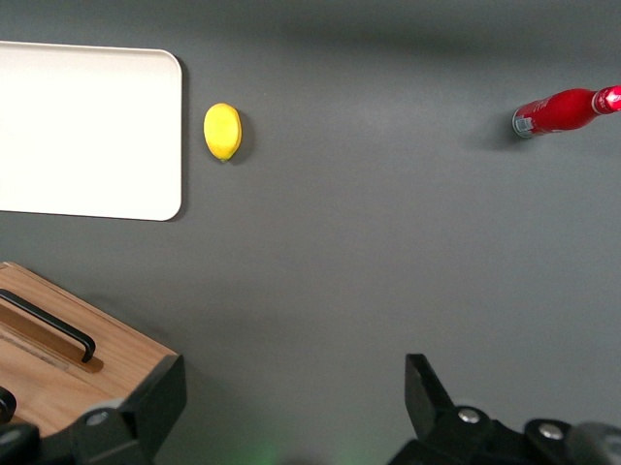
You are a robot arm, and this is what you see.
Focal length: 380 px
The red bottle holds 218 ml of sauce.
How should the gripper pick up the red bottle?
Grip it gently around its body
The black handle seen at (50,321) — depth?
approximately 52.4cm
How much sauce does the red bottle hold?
218 ml
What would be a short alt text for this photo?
Robot gripper above a grey tabletop with objects
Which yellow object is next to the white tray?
Lemon
